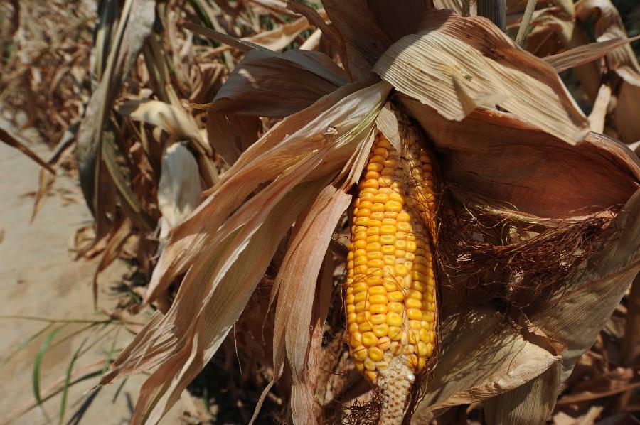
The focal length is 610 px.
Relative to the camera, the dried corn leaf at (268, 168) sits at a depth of 0.34 m.
